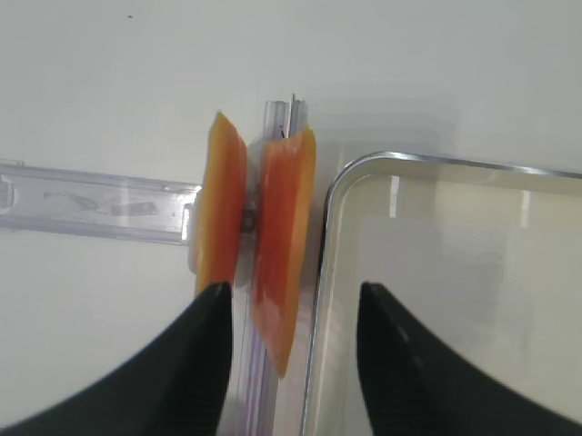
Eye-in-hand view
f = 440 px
**Question:** how far away is point (4,174) from the camera in this shot
**Answer:** 9.6 inches

**Question:** how far away is point (490,218) from the camera in this shot
**Answer:** 9.8 inches

**Question:** how far away is point (72,200) from the camera in this shot
**Answer:** 9.7 inches

